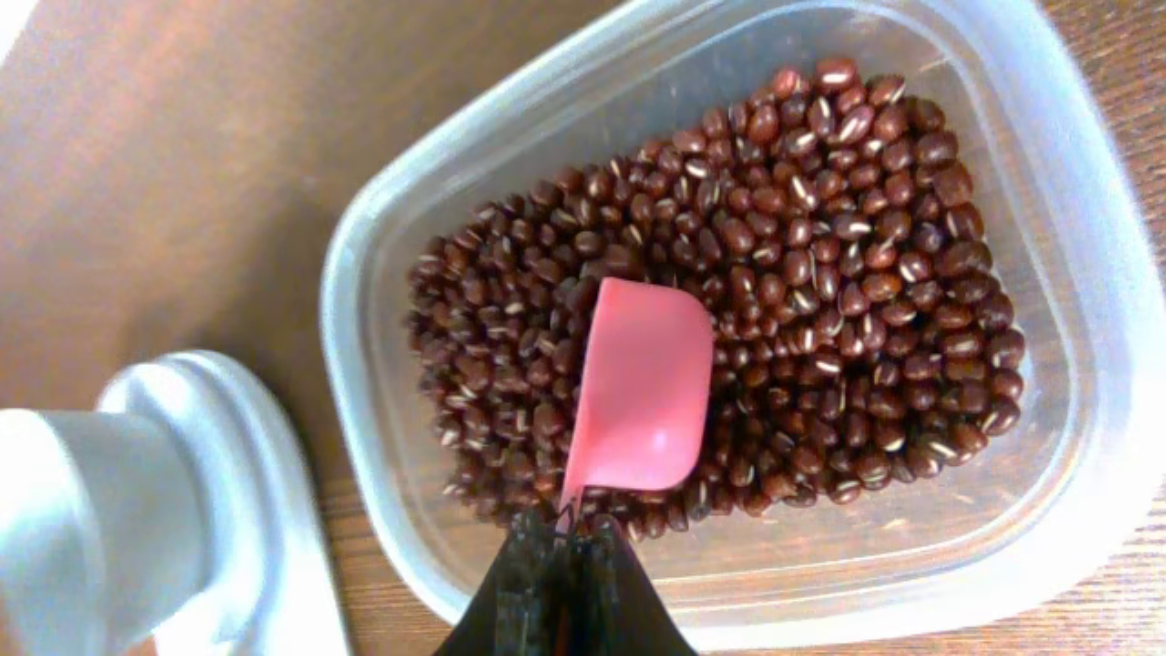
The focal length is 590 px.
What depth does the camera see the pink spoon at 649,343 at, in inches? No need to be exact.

4 in

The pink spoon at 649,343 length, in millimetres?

40 mm

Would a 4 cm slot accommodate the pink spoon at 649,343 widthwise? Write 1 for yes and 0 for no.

1

